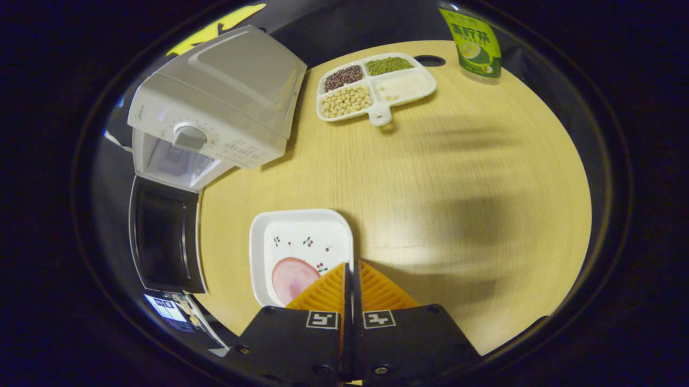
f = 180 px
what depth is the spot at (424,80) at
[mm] approximately 149mm
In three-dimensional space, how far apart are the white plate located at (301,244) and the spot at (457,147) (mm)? approximately 194mm
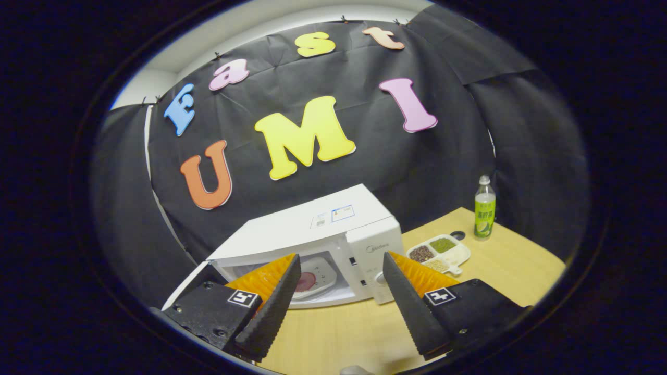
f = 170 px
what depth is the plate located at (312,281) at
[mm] approximately 409mm
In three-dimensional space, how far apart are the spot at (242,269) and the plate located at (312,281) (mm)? approximately 202mm
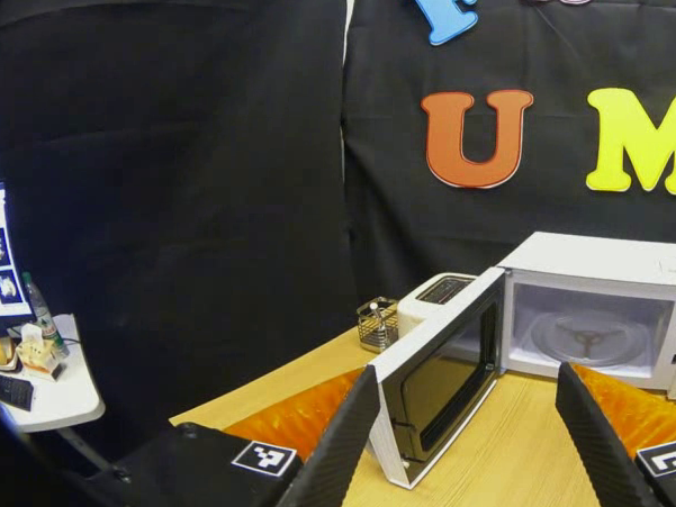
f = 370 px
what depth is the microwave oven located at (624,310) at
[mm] approximately 472mm
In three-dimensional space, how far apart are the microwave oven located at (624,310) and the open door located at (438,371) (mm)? approximately 397mm
